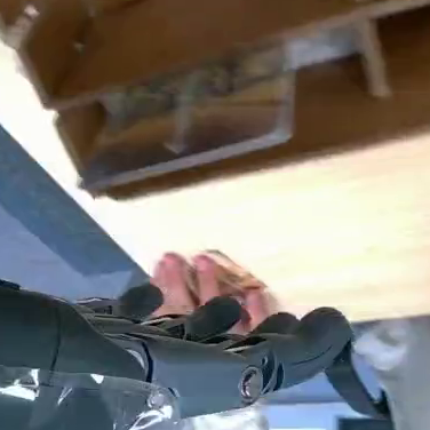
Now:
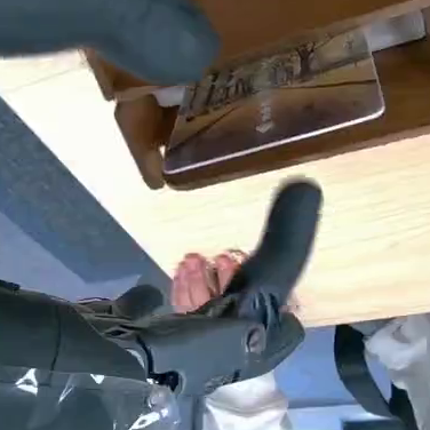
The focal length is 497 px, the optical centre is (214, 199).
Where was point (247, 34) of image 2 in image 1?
[182, 46]
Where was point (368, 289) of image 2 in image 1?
[347, 293]
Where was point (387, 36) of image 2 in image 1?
[327, 48]
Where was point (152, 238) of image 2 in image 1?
[129, 237]
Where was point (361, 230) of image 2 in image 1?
[338, 234]
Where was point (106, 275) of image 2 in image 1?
[102, 268]
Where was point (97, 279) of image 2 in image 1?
[93, 272]
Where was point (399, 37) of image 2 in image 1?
[339, 50]
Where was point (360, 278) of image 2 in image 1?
[339, 281]
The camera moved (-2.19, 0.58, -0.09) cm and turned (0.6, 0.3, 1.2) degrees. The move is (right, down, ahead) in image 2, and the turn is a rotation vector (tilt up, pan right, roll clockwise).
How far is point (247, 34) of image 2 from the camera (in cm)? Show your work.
Match in image 1: (182, 46)
Lens distortion: small
Corrected for the turn = (182, 46) rotated by (-0.6, -0.3, -1.2) degrees = (176, 52)
Shift in x = 176 - 247 = -71 px
Pixels from centre = 176 - 214 = -38 px
Depth = (focal length · move right - pixels from centre · move ahead) / shift = (497 · (-2.19) - (-38) · (-0.09)) / (-71) = (-1088.43 - 3.42) / (-71) = -1091.85 / (-71) = 15.4 cm
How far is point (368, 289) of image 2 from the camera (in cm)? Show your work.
Match in image 1: (347, 293)
Lens distortion: small
Corrected for the turn = (347, 293) rotated by (-0.6, -0.3, -1.2) degrees = (346, 295)
Shift in x = 346 - 368 = -22 px
Pixels from centre = 346 - 214 = 132 px
Depth = (focal length · move right - pixels from centre · move ahead) / shift = (497 · (-2.19) - 132 · (-0.09)) / (-22) = (-1088.43 - (-11.88)) / (-22) = -1076.55 / (-22) = 48.9 cm
